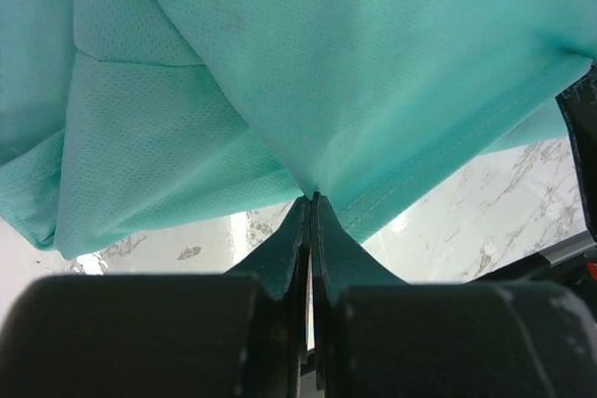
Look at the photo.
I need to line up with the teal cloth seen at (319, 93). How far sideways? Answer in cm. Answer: right 0.3
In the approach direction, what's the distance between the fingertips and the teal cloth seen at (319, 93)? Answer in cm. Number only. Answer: 2.6
